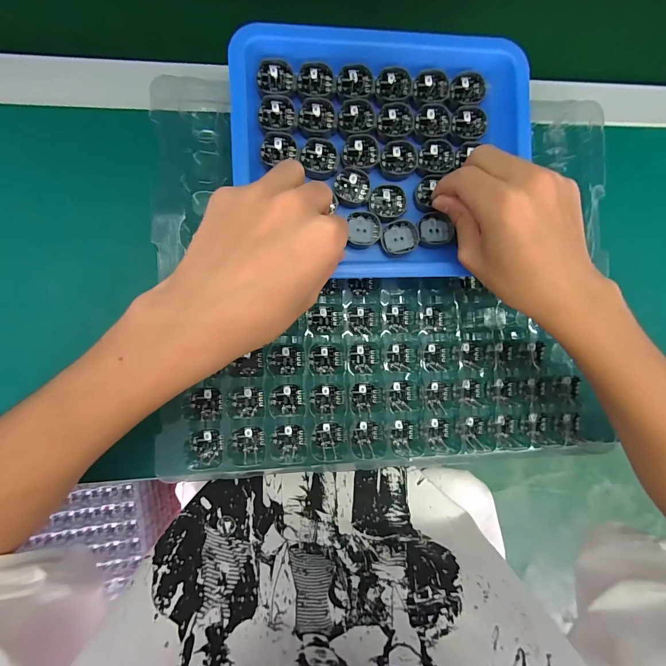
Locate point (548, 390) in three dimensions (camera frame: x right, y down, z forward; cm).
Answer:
(19.4, 5.2, 30.7)

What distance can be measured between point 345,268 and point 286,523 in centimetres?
24.2

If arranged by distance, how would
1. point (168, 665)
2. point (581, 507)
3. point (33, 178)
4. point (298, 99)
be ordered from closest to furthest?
1. point (168, 665)
2. point (298, 99)
3. point (33, 178)
4. point (581, 507)

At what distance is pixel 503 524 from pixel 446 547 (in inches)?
38.38

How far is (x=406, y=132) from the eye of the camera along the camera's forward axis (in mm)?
262

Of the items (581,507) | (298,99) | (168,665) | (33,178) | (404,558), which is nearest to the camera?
(168,665)

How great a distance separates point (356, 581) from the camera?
28.2 cm

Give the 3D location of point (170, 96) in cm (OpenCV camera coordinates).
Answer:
(-12.5, -18.1, 26.1)

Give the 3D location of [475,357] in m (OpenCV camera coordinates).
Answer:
(0.126, 0.022, 0.300)

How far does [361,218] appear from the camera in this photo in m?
0.261

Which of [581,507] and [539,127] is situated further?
[581,507]

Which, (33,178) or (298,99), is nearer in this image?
(298,99)

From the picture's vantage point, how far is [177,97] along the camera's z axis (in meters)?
0.263

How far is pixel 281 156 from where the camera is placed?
25.3cm

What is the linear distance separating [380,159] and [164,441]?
265mm

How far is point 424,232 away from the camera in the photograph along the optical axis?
268 mm

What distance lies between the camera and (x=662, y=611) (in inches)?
8.88

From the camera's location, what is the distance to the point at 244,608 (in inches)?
9.57

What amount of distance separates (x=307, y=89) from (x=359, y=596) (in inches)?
15.40

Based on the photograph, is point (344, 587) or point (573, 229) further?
point (344, 587)

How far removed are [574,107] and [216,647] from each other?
0.493m

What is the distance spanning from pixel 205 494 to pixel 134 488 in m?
0.392

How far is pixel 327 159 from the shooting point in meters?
0.255
